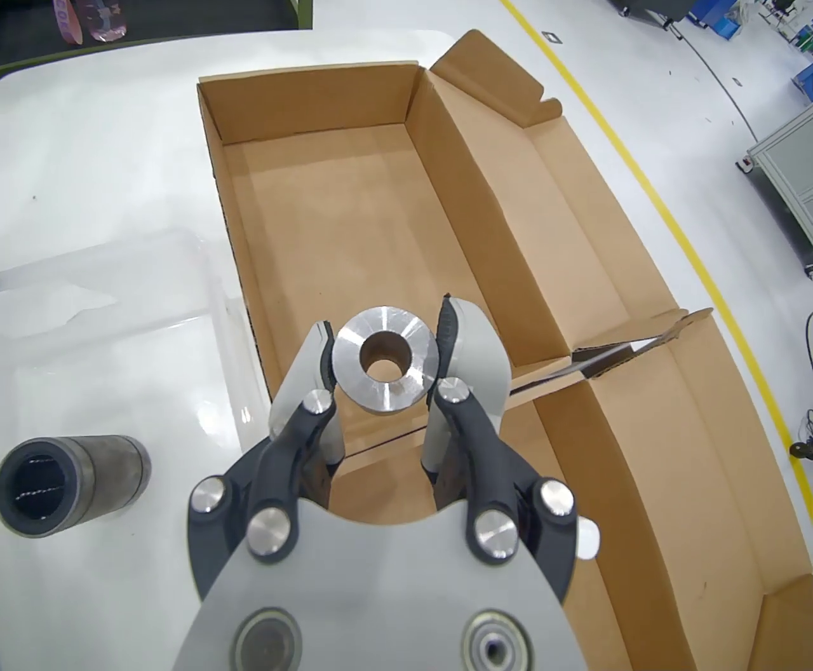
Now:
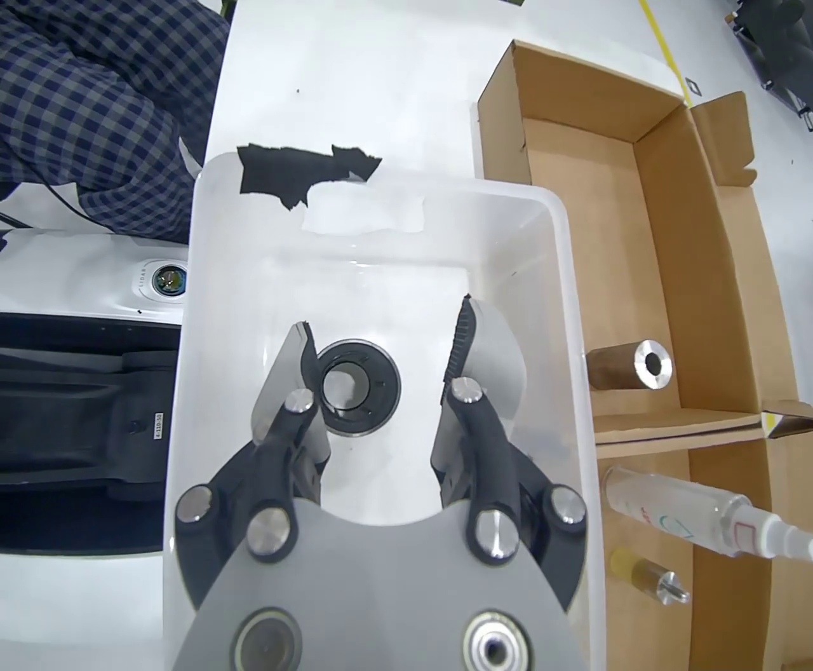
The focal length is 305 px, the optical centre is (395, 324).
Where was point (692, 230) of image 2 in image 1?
[464, 188]
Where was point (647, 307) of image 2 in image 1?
[450, 279]
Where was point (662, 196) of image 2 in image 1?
[436, 164]
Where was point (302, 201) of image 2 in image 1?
out of view
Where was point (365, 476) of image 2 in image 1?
[157, 554]
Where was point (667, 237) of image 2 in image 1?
[451, 202]
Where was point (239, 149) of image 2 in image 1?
out of view
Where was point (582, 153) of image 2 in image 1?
[346, 151]
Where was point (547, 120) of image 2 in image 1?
[300, 132]
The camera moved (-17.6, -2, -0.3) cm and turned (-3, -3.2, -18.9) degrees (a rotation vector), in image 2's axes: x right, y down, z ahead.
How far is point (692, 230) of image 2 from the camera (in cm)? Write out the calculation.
Match in image 1: (464, 188)
Lens distortion: too large to triangulate
Depth ≈ 28.0 cm
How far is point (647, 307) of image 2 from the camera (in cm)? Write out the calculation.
Match in image 1: (450, 279)
Lens distortion: too large to triangulate
Depth ≈ 29.7 cm
